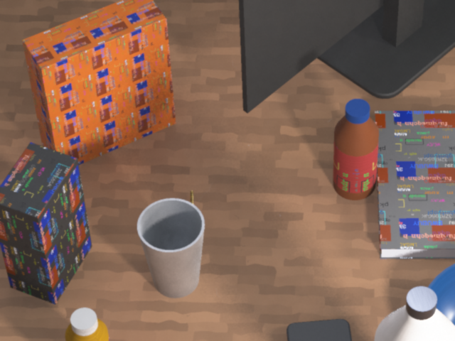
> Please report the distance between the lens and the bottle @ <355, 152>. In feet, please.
6.6 feet
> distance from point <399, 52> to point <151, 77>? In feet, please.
1.2 feet
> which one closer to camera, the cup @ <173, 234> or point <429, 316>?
Point <429, 316>
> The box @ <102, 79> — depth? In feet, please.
6.7 feet
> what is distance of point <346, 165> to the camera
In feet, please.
6.7 feet
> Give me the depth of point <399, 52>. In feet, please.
7.4 feet
